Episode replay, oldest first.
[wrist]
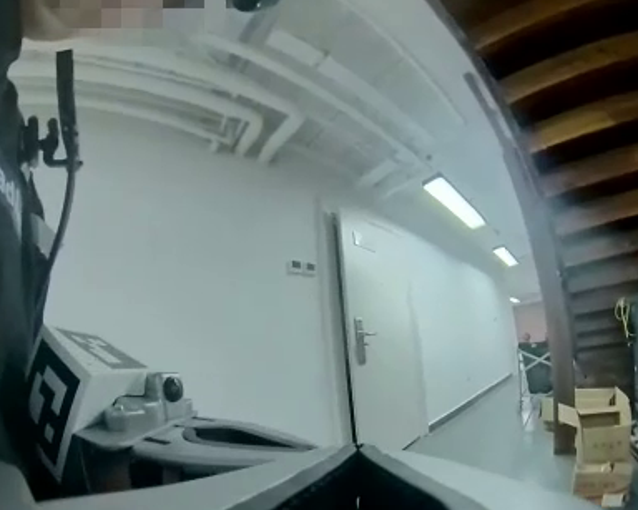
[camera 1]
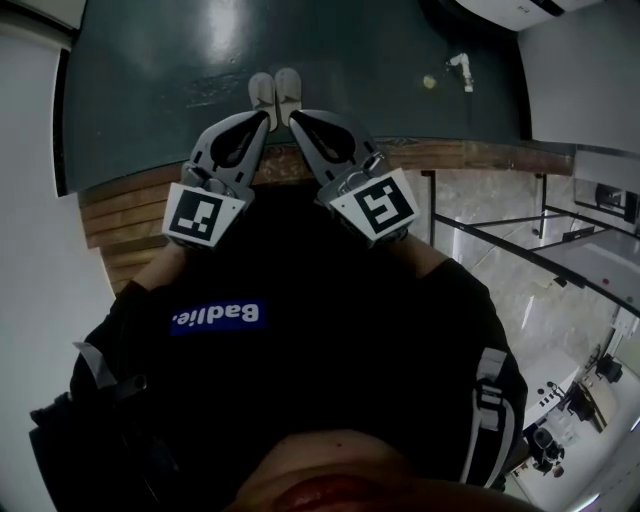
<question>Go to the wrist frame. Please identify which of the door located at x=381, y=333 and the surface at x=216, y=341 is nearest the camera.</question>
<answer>The surface at x=216, y=341.</answer>
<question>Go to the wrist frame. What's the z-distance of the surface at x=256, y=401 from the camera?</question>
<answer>1.24 meters.</answer>
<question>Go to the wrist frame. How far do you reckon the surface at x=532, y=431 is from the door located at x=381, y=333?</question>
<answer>1.74 meters.</answer>
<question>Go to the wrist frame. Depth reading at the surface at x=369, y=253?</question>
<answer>2.14 meters.</answer>
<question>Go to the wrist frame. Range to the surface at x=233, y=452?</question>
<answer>0.10 meters.</answer>
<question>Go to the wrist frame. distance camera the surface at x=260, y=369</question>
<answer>1.32 meters.</answer>
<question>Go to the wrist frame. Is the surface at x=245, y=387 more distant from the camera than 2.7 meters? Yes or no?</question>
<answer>No.</answer>
